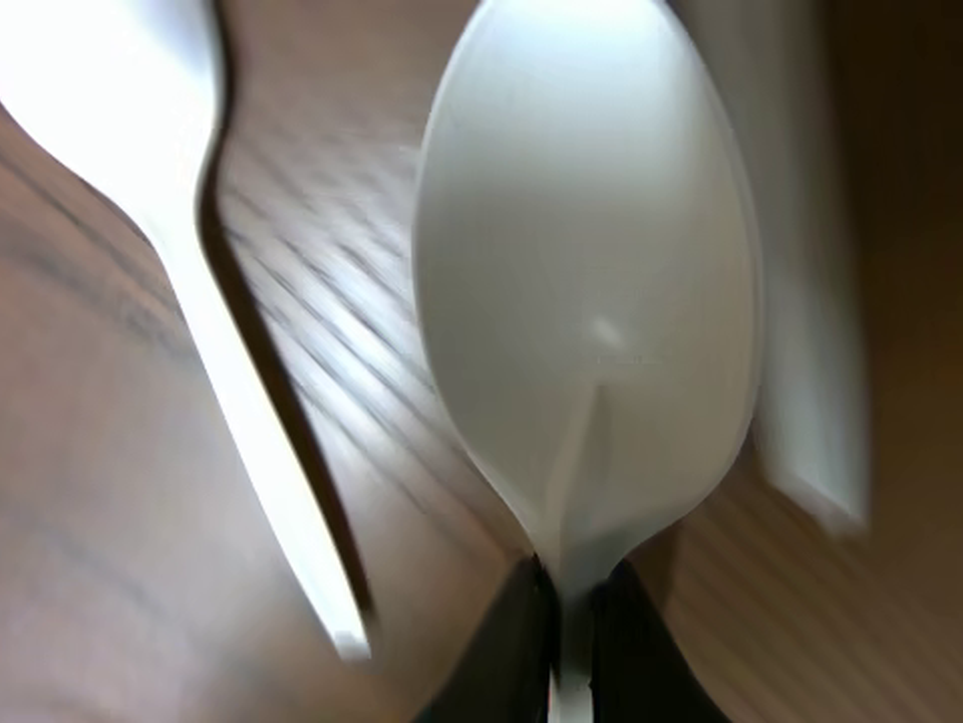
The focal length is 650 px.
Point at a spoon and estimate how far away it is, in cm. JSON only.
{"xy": [588, 250], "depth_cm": 10.9}
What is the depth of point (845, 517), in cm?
14.2
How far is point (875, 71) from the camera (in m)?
0.10
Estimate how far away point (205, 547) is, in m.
0.15
